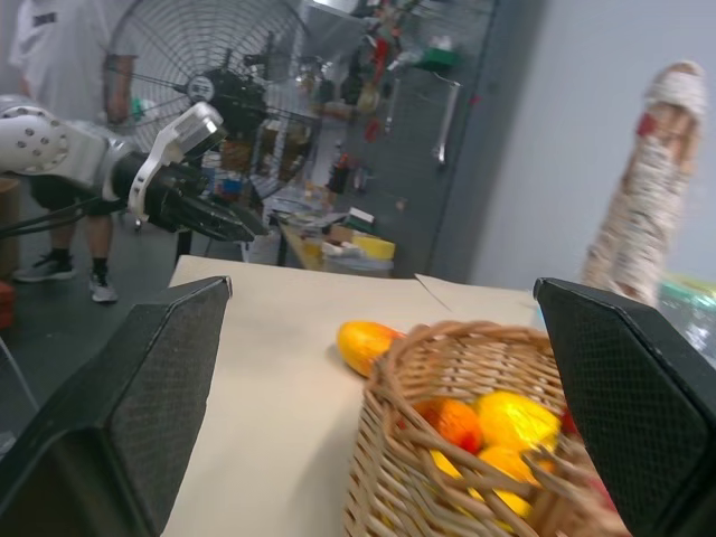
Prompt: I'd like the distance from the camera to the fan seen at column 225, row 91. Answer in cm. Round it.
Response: 98 centimetres, roughly.

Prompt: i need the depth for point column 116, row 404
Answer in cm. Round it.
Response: 6 centimetres from the camera.

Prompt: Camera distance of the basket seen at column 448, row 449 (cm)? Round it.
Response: Around 16 centimetres.

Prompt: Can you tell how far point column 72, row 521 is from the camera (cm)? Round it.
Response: 5 centimetres.

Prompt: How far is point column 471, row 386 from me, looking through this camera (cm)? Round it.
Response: Estimated at 32 centimetres.

